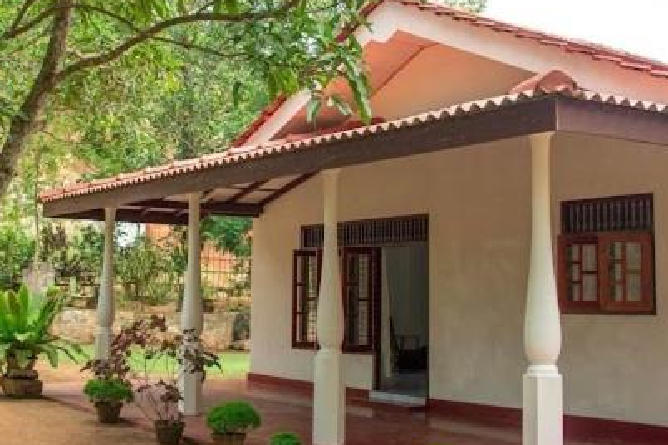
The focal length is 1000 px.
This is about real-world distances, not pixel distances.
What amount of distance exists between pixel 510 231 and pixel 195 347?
10.7 ft

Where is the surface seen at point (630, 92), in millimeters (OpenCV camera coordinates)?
(2318, -1030, 8053)

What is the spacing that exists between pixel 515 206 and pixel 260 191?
3.84 m

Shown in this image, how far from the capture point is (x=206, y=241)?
20185mm

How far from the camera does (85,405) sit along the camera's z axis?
11.2 m

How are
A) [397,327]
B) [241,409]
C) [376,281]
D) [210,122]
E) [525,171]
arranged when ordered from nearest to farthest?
1. [241,409]
2. [525,171]
3. [376,281]
4. [397,327]
5. [210,122]

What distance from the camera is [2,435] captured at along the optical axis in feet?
29.8

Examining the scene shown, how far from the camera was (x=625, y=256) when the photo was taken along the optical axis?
29.1 ft

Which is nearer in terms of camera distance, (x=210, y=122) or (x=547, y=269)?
(x=547, y=269)

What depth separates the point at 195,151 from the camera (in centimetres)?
1824

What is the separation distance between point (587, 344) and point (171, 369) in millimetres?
7188

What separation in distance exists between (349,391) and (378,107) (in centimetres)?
334

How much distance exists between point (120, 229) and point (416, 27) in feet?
43.9

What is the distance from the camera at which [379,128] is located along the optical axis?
23.2 feet

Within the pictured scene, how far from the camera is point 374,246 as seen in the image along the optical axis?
11405 mm

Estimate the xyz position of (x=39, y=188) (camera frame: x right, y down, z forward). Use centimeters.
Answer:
(-545, -62, 1801)

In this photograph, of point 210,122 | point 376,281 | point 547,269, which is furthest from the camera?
point 210,122

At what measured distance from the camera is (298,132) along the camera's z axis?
11108mm

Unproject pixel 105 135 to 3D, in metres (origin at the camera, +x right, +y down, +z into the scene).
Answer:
(-2.80, -1.07, 12.00)

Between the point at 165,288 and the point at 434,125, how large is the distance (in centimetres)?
1431

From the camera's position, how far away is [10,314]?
12.2 m

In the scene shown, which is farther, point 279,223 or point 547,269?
point 279,223
